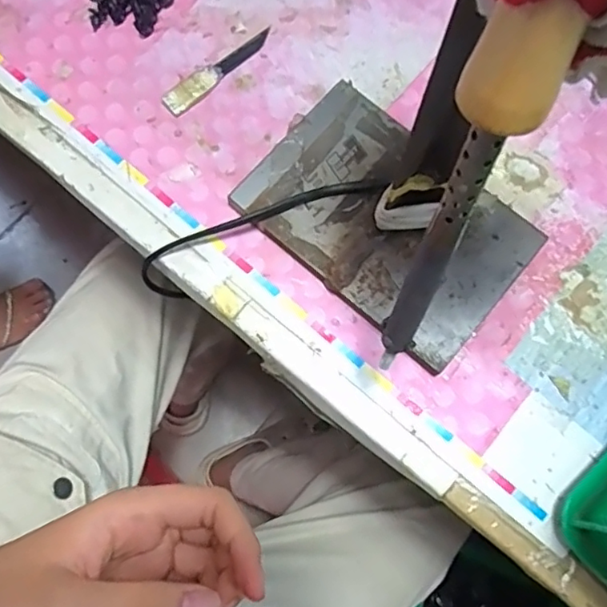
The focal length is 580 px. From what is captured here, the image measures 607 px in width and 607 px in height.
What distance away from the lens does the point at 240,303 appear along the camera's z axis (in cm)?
31.6

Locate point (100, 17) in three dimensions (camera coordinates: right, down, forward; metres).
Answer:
(-0.125, -0.176, 0.355)

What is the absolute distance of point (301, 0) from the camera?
36.7 centimetres

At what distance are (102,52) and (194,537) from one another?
0.928 feet

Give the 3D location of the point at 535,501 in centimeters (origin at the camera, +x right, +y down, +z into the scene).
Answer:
(11.8, 10.1, 29.5)

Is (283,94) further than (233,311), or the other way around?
(283,94)

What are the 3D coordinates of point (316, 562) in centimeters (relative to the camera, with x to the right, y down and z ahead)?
(1.2, 22.7, 50.7)

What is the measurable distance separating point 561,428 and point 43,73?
0.358 metres

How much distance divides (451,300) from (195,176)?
160 mm

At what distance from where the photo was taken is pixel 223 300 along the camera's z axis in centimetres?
31.6

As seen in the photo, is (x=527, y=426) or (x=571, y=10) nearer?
(x=571, y=10)

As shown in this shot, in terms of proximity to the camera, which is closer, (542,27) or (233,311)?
(542,27)

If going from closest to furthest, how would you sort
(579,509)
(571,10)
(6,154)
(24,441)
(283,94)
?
(571,10) < (579,509) < (283,94) < (24,441) < (6,154)

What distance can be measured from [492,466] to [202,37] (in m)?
0.300

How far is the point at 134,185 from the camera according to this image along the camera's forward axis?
1.087 feet

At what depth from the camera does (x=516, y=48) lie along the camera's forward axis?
130mm

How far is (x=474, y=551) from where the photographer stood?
656 mm

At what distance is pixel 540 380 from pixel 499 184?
116 millimetres

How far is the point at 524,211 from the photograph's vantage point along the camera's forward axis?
33.6 centimetres

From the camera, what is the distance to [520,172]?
343 millimetres

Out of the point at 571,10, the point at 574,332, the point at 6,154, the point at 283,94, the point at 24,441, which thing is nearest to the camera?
the point at 571,10

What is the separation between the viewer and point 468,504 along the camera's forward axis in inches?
11.60

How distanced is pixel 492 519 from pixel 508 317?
10.6cm
